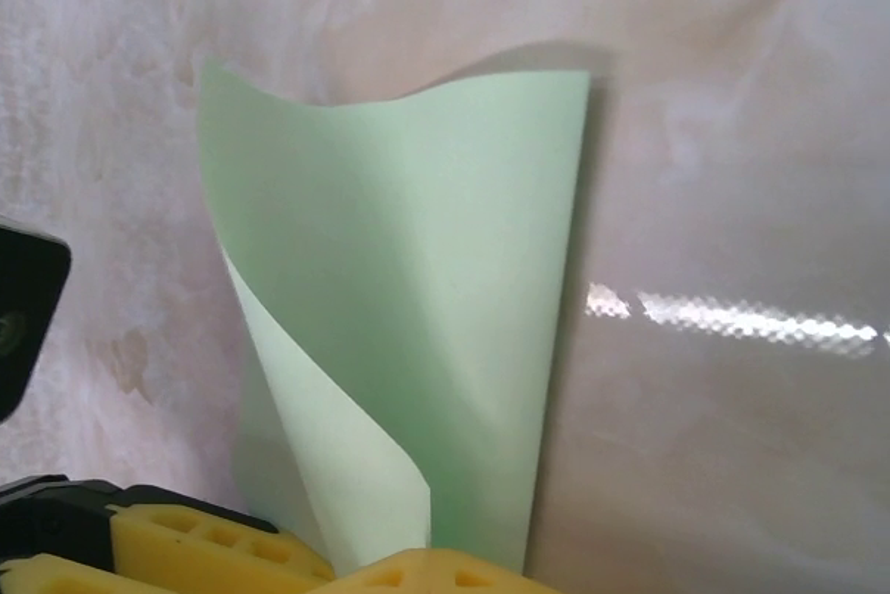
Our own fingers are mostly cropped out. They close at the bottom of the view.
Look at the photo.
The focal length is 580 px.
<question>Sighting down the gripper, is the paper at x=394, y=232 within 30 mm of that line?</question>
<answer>no</answer>
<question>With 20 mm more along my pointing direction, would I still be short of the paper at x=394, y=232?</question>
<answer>yes</answer>
